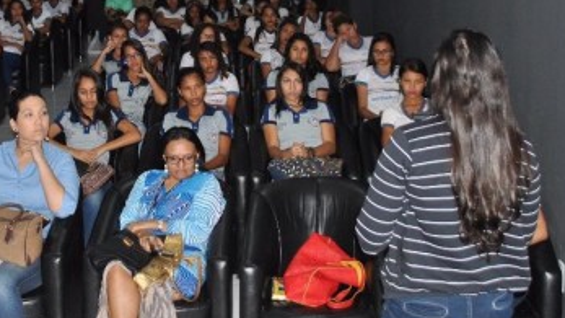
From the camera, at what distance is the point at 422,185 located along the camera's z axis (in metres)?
2.75

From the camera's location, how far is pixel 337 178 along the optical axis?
15.5 ft

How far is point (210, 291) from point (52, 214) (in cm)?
83

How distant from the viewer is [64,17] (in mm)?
11876

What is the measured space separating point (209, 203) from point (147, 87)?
289 cm

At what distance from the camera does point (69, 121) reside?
6118 mm

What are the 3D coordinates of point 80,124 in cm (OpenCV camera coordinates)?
(-122, -21, 608)

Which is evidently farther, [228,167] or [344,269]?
[228,167]

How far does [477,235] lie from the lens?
109 inches

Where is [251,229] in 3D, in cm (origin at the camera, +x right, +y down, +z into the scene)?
(-13, 30, 438)

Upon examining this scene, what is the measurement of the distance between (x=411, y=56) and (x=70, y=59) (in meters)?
5.70

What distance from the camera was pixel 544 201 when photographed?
4418mm

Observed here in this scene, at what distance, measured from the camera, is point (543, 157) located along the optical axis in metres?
4.40

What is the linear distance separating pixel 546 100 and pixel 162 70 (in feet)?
17.0

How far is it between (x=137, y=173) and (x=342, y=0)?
6.09m

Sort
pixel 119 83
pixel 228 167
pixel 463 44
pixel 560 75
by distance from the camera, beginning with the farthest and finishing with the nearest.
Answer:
pixel 119 83
pixel 228 167
pixel 560 75
pixel 463 44

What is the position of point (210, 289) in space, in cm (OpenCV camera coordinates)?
(-30, 54, 421)

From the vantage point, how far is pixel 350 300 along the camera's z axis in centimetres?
428

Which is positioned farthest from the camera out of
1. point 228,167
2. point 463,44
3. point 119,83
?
point 119,83

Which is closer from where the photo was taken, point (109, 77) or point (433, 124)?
point (433, 124)

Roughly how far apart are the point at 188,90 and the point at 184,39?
434cm

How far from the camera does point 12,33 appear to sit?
10.3 metres

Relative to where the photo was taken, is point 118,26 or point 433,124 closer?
point 433,124
